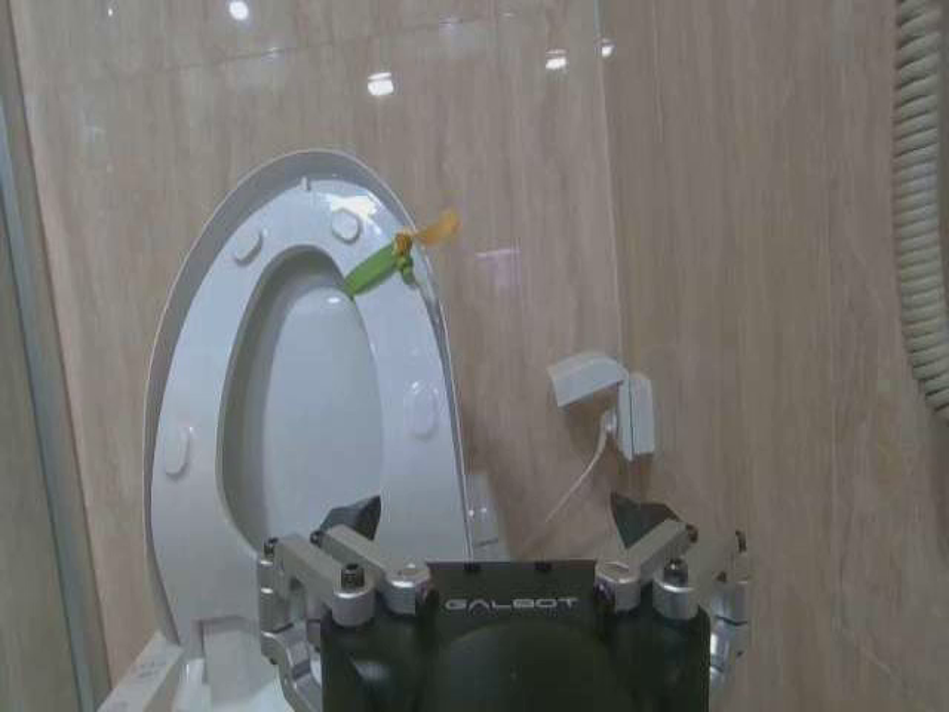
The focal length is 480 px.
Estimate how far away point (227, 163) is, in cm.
89.4
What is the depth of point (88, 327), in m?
0.921
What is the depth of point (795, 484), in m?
0.420
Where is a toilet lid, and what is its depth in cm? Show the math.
Position in the image: (301, 399)
Endpoints: (146, 409), (450, 371)
Size in the image = √((450 − 146)² + (409 − 371)²) = 306 px
Real size ≈ 38.1 cm
Depth = focal length × real size ÷ size in the image = 480 × 38.1 ÷ 306 = 59.8 cm
